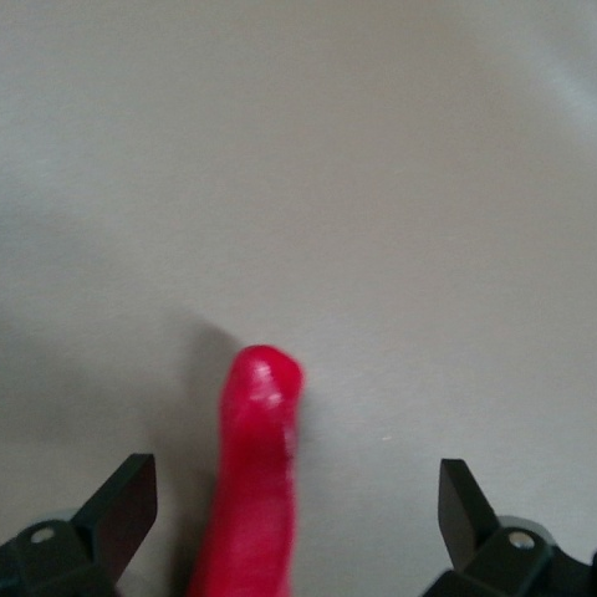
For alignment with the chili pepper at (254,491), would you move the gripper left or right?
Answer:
Left.
